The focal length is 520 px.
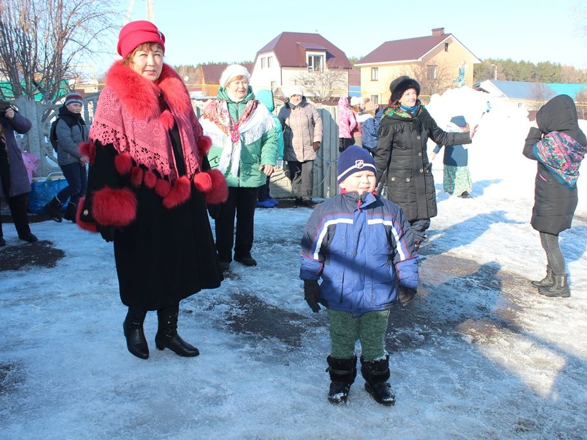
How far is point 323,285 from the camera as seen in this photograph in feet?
9.43

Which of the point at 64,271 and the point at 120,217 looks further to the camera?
the point at 64,271

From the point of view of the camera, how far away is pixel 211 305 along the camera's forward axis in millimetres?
4360

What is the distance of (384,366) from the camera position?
9.70ft

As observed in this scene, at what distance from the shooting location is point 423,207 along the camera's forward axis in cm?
509

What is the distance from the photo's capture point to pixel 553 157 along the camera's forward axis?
4.63 meters

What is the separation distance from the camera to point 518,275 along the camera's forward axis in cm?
551

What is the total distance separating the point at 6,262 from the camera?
5.42 meters

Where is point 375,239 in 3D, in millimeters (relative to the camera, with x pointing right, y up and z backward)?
(447, -109, -2820)

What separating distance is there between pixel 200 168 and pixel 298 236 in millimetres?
3573

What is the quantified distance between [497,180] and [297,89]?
6.04 m

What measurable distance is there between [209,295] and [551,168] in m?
3.30

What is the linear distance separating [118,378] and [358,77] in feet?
239

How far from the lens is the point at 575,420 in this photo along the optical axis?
284 centimetres

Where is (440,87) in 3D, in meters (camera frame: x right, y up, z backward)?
(13.11, 11.85, -46.02)

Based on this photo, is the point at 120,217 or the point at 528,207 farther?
the point at 528,207

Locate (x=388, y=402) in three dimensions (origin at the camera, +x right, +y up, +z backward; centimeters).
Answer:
(53, -103, -291)

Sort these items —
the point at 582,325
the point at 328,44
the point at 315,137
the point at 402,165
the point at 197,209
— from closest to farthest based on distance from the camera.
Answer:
the point at 197,209 → the point at 582,325 → the point at 402,165 → the point at 315,137 → the point at 328,44

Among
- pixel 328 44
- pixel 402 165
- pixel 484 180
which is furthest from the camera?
pixel 328 44

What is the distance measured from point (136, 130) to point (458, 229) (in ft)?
18.3

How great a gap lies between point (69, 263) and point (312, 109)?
184 inches

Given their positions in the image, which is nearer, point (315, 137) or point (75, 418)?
point (75, 418)

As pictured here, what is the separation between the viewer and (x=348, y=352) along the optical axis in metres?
2.95
